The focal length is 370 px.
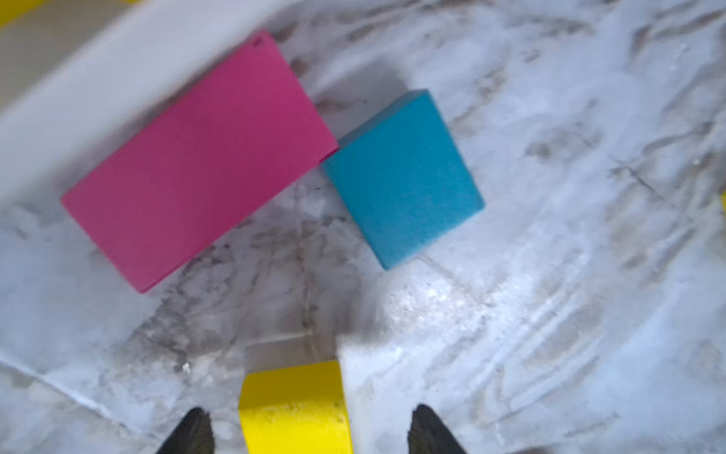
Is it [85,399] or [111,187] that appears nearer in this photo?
[111,187]

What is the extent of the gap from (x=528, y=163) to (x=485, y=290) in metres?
0.036

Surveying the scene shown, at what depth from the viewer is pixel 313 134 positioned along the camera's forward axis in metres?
0.081

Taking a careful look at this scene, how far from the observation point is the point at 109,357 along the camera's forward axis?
10.3 cm

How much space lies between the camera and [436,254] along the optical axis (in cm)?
11.0

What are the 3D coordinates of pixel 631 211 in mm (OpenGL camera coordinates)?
(73, 4, -116)

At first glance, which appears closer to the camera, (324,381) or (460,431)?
(324,381)

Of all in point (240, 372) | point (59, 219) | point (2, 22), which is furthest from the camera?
point (240, 372)

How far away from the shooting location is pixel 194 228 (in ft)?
0.270

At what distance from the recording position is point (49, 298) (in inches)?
3.71

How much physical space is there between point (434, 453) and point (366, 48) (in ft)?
0.278

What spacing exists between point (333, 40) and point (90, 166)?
67 mm

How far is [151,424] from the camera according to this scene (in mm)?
112

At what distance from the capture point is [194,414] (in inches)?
3.43

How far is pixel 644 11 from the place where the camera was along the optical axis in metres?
0.099

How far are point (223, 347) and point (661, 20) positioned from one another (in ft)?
0.456

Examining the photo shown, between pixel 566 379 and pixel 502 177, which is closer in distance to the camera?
pixel 502 177

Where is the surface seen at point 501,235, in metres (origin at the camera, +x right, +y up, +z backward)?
(0.038, -0.002, -0.112)

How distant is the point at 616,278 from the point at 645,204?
0.069 ft

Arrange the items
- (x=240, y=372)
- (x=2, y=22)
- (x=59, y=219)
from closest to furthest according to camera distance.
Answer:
(x=2, y=22) < (x=59, y=219) < (x=240, y=372)

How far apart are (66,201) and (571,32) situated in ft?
0.408

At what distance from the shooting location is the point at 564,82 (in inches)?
4.00

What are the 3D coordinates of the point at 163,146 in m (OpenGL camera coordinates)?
(-0.043, 0.016, -0.076)
